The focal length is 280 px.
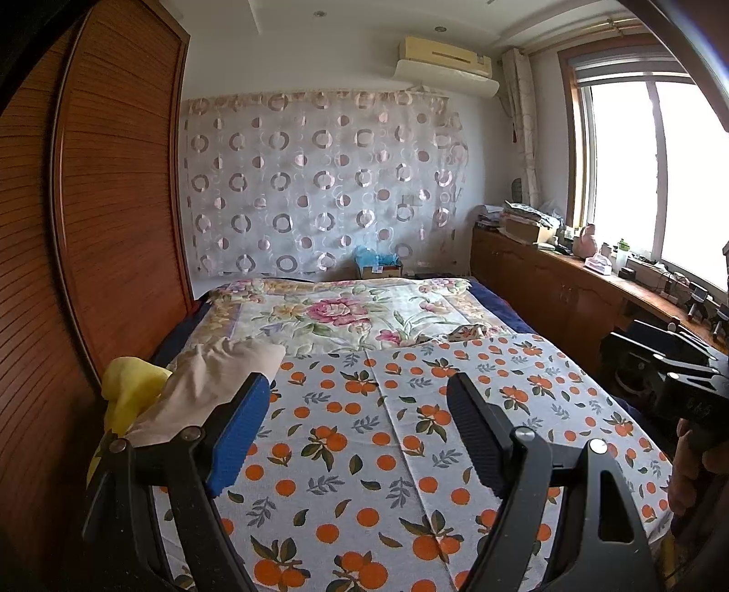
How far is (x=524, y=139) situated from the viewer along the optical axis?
5.176 ft

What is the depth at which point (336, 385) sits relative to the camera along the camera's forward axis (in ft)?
1.233

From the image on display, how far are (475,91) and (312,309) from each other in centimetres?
211.5

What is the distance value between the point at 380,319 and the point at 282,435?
855 mm

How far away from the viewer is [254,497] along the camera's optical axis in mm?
213

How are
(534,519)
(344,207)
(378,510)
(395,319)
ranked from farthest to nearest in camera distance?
1. (344,207)
2. (395,319)
3. (378,510)
4. (534,519)

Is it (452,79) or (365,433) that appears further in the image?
(452,79)

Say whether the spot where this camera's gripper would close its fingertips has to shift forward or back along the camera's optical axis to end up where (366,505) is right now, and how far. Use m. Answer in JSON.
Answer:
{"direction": "forward", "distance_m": 0.084}

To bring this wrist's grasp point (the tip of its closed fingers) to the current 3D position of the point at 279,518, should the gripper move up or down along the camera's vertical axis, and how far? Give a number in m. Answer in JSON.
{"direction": "down", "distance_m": 0.156}

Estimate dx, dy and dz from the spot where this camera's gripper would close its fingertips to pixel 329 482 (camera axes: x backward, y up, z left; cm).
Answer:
(-10.6, -13.6, 2.7)

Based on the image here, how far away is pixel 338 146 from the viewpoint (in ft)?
5.783

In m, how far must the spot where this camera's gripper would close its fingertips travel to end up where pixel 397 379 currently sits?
0.273

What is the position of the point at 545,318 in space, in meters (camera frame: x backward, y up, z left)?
(-1.432, -0.065, -1.138)

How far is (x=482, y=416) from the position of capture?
0.264ft

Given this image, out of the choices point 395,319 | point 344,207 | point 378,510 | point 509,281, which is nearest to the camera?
point 378,510

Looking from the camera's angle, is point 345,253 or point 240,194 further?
point 345,253

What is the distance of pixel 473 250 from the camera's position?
2.177 m

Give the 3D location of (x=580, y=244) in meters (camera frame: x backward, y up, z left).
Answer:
(-1.300, 0.383, -1.373)

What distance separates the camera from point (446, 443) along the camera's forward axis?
0.280 metres

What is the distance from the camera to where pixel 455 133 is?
179.9 centimetres

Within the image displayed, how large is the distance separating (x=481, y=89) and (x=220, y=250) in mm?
2418

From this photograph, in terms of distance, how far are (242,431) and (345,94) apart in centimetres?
217.9

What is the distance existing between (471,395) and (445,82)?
7.746 ft

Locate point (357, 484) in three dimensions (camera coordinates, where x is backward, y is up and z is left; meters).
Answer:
(-0.236, -0.173, 0.000)

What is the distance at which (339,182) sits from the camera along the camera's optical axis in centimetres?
187.2

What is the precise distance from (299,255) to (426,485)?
1955 millimetres
